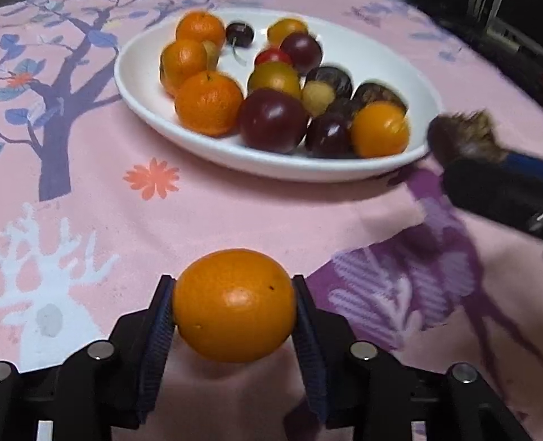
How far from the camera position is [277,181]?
0.663 feet

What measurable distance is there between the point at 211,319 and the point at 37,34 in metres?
0.42

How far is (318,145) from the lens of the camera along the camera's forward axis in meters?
0.20

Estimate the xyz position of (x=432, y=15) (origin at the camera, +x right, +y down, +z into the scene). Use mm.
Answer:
(602, -713, 987)

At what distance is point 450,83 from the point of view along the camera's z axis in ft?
1.12

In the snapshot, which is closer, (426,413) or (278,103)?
(426,413)

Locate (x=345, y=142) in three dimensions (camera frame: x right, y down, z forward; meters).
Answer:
(0.043, -0.044, 0.193)

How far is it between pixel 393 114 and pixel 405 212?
0.198 feet

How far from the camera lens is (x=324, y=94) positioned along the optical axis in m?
0.23

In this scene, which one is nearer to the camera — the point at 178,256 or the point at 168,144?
the point at 178,256

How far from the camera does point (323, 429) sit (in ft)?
0.40

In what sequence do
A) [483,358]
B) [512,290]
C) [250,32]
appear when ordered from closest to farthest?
[483,358] < [512,290] < [250,32]

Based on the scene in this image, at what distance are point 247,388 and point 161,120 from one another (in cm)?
13.7

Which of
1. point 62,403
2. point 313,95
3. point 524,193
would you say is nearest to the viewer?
point 62,403

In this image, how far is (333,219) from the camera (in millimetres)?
191

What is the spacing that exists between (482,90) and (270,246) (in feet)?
1.17

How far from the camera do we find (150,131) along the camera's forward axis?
21.7cm

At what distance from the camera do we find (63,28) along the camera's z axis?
31.5 centimetres

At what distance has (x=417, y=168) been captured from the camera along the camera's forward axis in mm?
233

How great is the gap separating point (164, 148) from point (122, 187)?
0.04 m

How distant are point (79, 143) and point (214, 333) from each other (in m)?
0.18

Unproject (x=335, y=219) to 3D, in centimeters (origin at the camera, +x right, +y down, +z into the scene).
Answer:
(3.6, -0.1, 19.2)

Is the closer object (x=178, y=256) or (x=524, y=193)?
(x=524, y=193)
